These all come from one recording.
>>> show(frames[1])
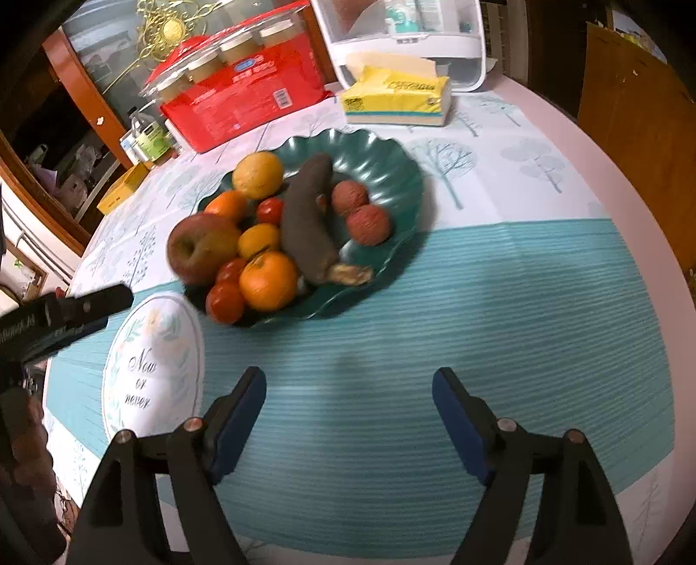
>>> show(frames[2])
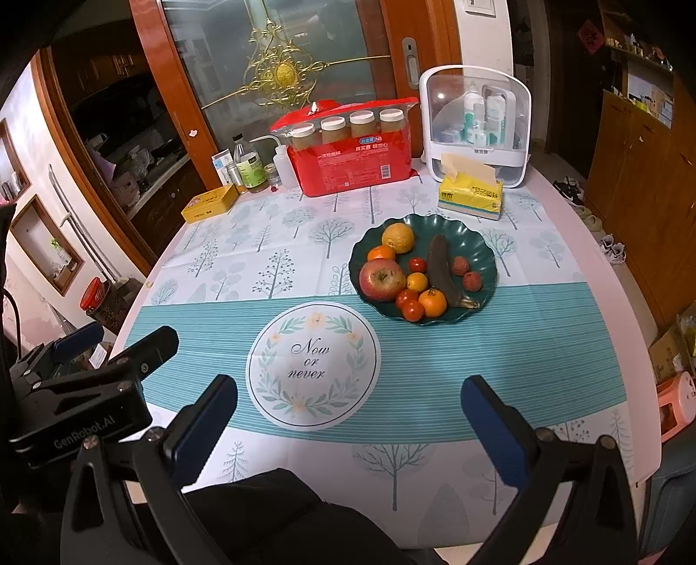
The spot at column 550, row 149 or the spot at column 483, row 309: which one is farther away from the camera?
spot at column 550, row 149
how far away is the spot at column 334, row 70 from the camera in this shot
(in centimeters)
54.3
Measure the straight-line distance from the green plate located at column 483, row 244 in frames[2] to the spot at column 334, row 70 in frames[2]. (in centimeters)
62.7
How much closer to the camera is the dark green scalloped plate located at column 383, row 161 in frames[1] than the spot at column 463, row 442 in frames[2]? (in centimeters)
3.7
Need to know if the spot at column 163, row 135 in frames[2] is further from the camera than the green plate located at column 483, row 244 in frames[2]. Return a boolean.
true
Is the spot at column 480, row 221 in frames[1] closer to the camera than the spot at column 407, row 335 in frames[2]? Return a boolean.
true
